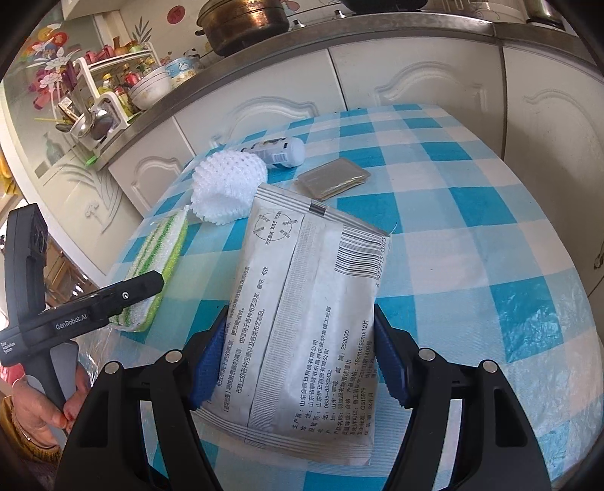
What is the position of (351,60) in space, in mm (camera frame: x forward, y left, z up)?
(349, -98, 386)

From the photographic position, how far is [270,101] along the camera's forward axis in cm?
44.1

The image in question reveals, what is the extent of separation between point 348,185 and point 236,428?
221mm

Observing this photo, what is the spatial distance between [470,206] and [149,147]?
766 millimetres

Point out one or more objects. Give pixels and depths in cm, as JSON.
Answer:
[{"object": "small white bottle", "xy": [279, 151], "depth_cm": 27.6}, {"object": "grey-white printed packet", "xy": [302, 302], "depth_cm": 10.1}]

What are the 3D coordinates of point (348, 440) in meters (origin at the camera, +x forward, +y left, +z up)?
(0.077, -0.020, -0.086)

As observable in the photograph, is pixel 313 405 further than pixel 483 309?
No

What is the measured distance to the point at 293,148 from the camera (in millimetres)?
273

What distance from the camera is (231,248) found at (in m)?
0.23

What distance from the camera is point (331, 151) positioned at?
0.31 meters

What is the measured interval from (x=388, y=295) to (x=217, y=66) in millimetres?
527

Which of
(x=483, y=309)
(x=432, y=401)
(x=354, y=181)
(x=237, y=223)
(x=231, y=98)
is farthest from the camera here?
(x=231, y=98)

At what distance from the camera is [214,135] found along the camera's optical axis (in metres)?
0.51

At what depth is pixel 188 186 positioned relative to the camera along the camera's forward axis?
1.319 ft

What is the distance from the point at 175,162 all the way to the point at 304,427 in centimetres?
71.0

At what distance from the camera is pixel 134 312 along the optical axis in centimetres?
14.2

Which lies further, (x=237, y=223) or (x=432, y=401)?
(x=237, y=223)

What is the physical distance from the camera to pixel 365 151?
0.28 metres
